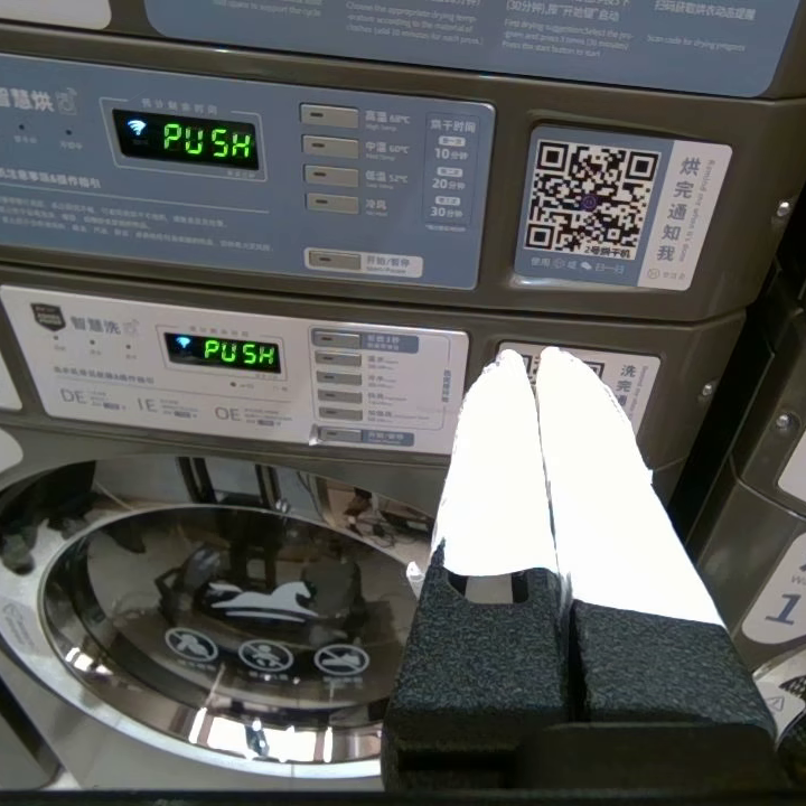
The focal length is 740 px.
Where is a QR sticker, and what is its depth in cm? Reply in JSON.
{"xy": [591, 183], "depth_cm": 37.6}
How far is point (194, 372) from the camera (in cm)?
46.5
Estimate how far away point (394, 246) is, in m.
0.398
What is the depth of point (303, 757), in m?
0.848
